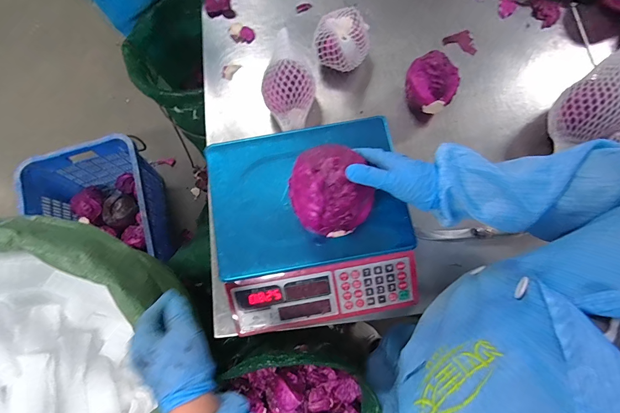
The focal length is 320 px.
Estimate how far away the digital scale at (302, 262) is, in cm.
54.2
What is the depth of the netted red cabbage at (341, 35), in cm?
62.4
